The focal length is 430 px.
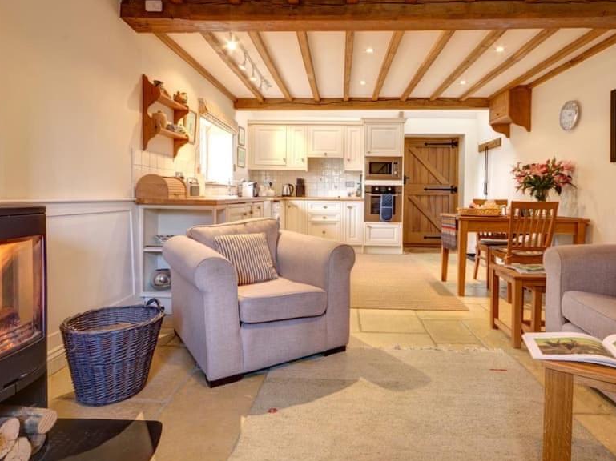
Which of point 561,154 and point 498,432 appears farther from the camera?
point 561,154

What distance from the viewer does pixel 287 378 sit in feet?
7.23

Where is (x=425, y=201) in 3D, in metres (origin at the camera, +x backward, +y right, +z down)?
(-7.87, 2.13, -0.53)

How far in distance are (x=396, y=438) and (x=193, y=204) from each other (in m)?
2.22

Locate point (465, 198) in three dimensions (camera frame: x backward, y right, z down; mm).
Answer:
(-7410, 2677, -538)

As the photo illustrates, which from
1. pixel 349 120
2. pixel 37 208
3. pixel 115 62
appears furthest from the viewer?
pixel 349 120

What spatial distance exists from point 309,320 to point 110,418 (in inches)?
41.8

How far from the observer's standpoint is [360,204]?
22.8 ft

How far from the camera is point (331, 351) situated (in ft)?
8.34

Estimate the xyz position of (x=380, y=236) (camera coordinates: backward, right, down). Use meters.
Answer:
(-6.95, 1.17, 0.10)

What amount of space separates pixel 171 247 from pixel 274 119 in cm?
510

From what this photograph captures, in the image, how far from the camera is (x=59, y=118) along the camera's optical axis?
237 cm

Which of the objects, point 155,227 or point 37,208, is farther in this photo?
point 155,227

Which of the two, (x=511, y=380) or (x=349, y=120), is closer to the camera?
(x=511, y=380)

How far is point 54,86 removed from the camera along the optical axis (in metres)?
2.32

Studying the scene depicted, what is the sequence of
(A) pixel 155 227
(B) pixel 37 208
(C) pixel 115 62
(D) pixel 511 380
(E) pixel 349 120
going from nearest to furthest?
(B) pixel 37 208, (D) pixel 511 380, (C) pixel 115 62, (A) pixel 155 227, (E) pixel 349 120

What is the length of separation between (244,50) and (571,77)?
3.21m

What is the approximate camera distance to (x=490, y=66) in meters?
4.47

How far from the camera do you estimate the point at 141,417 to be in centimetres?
182

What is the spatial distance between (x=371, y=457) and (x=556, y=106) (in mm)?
4430

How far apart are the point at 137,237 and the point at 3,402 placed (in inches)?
71.3

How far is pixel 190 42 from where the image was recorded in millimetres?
3806

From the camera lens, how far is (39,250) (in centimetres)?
157
